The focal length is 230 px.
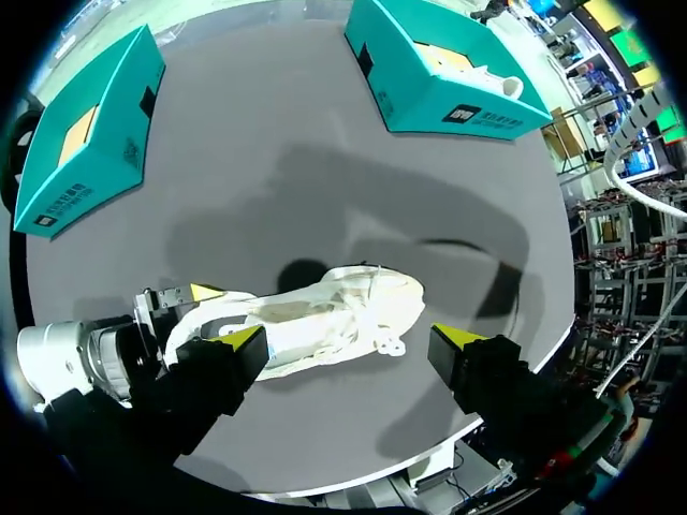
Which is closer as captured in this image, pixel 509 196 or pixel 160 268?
pixel 160 268

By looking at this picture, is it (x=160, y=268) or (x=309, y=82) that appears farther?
(x=309, y=82)

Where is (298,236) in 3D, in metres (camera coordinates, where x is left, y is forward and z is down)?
(0.063, 0.282, -0.014)

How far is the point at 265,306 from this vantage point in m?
0.195

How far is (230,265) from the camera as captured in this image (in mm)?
259

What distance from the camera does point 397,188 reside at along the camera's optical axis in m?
0.320

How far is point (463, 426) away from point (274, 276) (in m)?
0.492

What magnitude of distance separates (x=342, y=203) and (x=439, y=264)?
0.171m

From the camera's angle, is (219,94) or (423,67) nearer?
(423,67)

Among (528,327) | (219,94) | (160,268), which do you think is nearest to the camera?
(160,268)

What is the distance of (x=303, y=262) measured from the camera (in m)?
0.281

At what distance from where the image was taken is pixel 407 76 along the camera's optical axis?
23.0 cm

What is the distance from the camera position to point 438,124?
318 mm

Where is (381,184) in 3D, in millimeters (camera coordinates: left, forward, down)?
(-47, 314, -90)

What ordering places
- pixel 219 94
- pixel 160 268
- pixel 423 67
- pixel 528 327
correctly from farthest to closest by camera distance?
pixel 528 327 → pixel 219 94 → pixel 160 268 → pixel 423 67

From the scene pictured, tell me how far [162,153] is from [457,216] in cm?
48.5

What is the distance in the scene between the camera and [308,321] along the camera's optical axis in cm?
19.4

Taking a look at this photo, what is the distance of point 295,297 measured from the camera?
8.19 inches

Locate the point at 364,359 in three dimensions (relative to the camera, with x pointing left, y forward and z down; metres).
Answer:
(-0.022, 0.289, 0.157)

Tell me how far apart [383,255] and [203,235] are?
24.4 centimetres

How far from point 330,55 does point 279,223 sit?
1.114 feet

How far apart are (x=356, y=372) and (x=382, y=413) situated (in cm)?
9.9

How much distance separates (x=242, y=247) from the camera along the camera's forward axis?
0.868 ft
